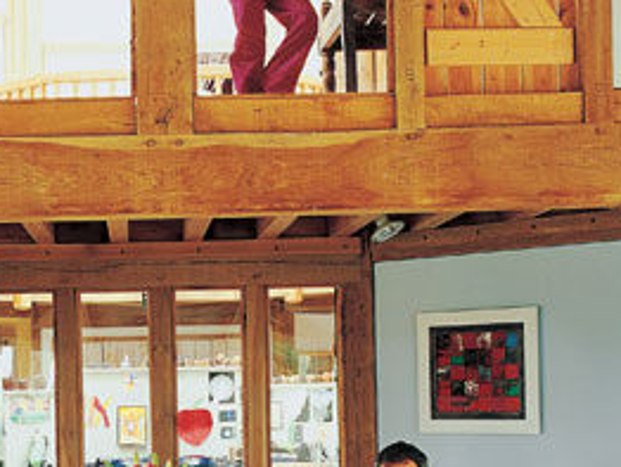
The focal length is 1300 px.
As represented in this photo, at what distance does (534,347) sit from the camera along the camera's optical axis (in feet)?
22.6

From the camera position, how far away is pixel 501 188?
16.6 feet

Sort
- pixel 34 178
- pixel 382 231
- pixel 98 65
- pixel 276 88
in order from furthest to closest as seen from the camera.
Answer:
pixel 98 65
pixel 382 231
pixel 276 88
pixel 34 178

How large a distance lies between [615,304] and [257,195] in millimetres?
2510

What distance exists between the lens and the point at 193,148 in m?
4.91

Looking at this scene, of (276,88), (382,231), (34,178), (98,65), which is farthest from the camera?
(98,65)

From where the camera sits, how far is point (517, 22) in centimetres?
514

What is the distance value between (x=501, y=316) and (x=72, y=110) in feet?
9.63

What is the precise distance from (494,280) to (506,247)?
19 centimetres

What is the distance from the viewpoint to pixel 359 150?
4.99 meters

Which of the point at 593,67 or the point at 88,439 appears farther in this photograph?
the point at 88,439

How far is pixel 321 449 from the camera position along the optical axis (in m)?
7.39

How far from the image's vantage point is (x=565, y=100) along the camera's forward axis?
16.8ft

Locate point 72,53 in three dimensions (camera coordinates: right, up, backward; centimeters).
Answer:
(-224, 169, -1223)

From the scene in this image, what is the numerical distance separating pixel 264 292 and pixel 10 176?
9.11 feet

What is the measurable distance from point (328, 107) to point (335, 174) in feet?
0.87

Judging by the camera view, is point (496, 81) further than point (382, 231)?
No

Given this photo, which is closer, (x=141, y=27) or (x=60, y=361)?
(x=141, y=27)

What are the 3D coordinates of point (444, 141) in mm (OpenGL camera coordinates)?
(499, 343, -5035)

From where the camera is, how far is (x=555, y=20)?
5.16m

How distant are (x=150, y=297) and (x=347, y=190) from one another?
105 inches

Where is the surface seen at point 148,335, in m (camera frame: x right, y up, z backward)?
(-0.93, -0.58, -7.37)

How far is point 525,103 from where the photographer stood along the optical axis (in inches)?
201
